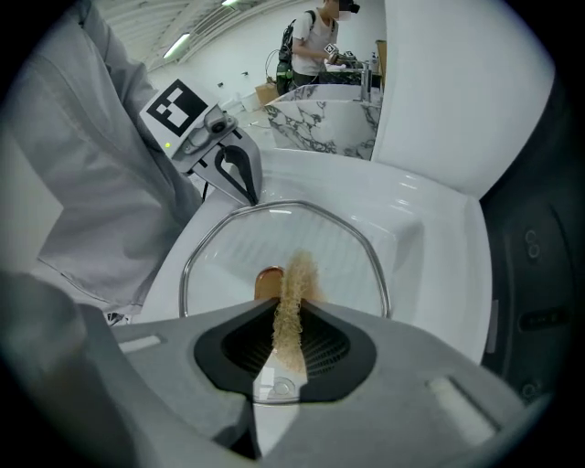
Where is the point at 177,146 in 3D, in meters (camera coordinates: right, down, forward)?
(-0.125, -0.092, 0.113)

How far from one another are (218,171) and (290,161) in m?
0.136

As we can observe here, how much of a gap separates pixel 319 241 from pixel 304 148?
1.814ft

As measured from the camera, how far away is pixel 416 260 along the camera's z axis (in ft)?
0.491

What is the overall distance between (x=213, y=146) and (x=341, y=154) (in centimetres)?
54.9

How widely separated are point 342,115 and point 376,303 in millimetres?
575

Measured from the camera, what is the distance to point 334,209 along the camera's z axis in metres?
0.226

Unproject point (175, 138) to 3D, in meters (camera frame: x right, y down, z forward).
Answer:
(-0.126, -0.100, 0.108)

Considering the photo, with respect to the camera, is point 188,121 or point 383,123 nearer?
point 188,121

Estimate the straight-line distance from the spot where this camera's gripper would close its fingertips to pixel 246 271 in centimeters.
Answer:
11.7

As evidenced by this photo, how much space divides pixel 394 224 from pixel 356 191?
85mm

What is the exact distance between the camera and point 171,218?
0.247 m

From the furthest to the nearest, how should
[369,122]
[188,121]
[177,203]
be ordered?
1. [369,122]
2. [177,203]
3. [188,121]

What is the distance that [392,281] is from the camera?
0.575 feet

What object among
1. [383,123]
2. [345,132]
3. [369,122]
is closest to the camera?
[383,123]

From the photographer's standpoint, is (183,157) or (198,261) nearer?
(183,157)

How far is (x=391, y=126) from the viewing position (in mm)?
158

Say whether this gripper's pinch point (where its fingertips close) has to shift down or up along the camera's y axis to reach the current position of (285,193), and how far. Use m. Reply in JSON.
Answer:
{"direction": "up", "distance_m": 0.119}

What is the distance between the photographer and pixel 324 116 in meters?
0.432

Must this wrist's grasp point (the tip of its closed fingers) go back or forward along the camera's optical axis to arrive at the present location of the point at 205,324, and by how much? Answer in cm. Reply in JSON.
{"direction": "back", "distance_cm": 5.2}

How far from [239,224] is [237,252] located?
49mm

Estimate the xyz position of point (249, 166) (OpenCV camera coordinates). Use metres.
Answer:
(-0.059, -0.092, 0.187)

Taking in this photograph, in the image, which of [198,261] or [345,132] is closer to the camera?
[198,261]

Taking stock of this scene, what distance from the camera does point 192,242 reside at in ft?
0.680

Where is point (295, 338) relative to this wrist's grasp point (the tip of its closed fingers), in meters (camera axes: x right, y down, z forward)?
(0.011, 0.028, -0.019)

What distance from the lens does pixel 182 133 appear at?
110 millimetres

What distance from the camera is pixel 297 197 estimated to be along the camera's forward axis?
23.9 centimetres
